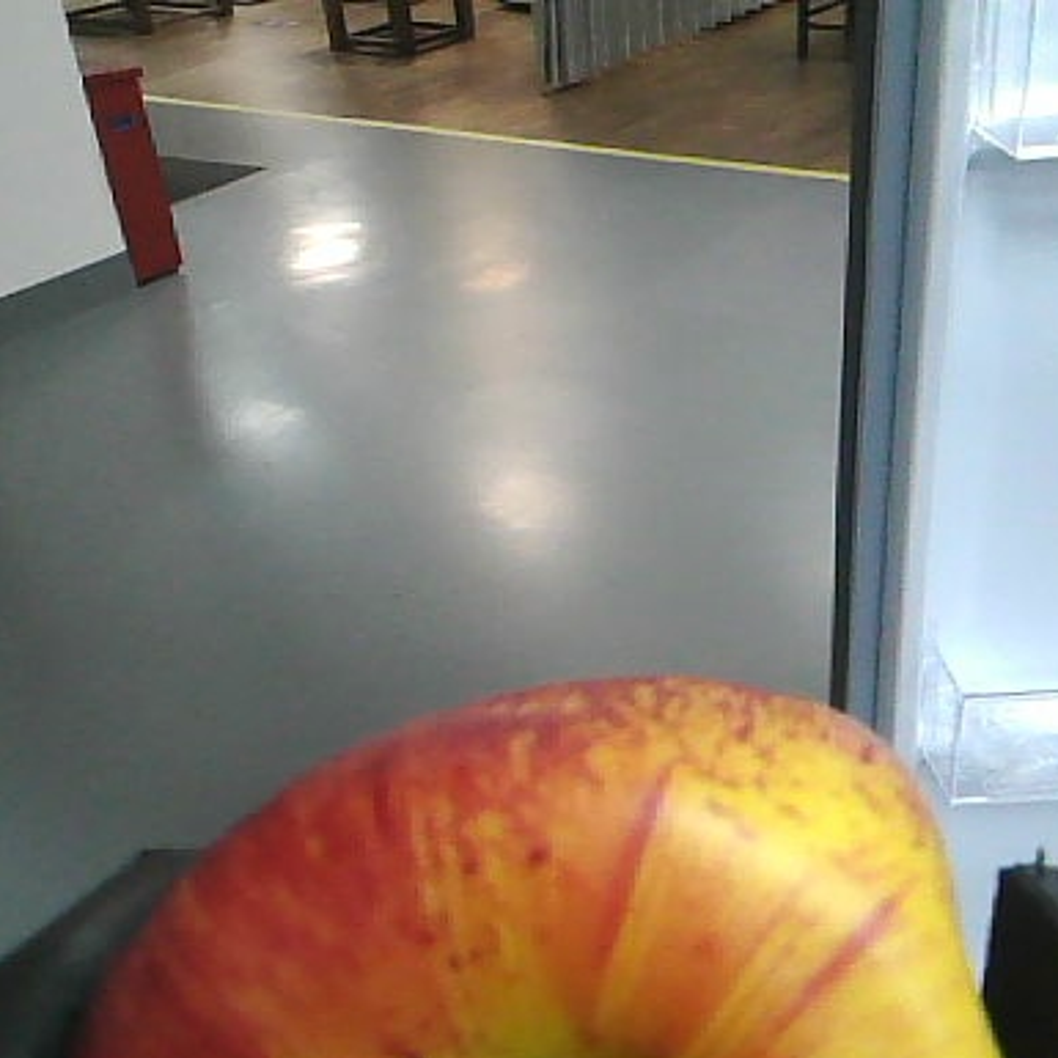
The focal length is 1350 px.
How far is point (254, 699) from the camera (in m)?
2.189
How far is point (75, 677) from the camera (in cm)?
227.7
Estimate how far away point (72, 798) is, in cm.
201.2
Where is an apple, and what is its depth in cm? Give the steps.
Position in the image: (572, 1004)
Edge pixels: (97, 998), (976, 998)
Size in the image = 976 - 97 = 879 px
Real size ~ 5.7 cm
Distance = focal length * real size / size in the image = 1350 * 5.7 / 879 = 8.8 cm
